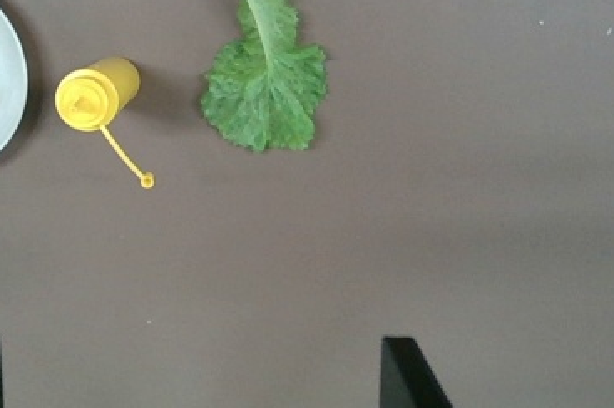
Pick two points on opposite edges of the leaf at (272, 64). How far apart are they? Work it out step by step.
Actual span: about 14.1 cm
Edges: (246, 146), (292, 5)
Apparent span = sqrt((292 - 246)^2 + (146 - 5)^2) = 148 px
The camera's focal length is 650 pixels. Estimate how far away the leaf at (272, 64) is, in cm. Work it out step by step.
Depth = focal length * actual span / apparent span = 650 * 14.1 / 148 = 61.9 cm
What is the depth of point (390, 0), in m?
0.61
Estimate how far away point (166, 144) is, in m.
0.64
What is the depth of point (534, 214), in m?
0.64
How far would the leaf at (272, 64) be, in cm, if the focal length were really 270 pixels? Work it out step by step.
Depth = focal length * actual span / apparent span = 270 * 14.1 / 148 = 25.7 cm
